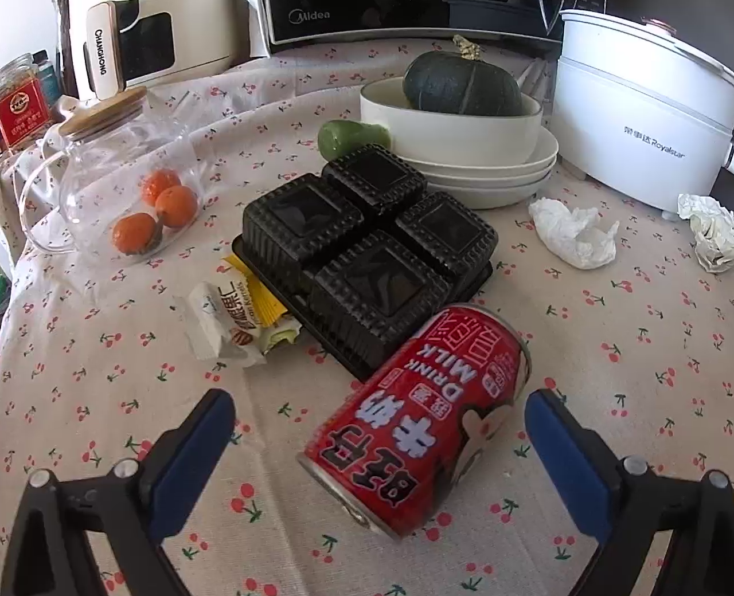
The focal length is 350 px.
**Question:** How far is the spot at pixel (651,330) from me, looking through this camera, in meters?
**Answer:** It's roughly 0.164 m from the lens.

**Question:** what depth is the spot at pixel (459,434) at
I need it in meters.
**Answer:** Around 0.103 m.

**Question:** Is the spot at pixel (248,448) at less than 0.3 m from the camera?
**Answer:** yes

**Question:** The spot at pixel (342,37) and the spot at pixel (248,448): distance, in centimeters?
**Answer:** Roughly 39.4 cm in a straight line.

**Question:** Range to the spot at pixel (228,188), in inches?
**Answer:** 11.9 in or so.

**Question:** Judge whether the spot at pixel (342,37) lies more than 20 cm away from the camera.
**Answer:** yes

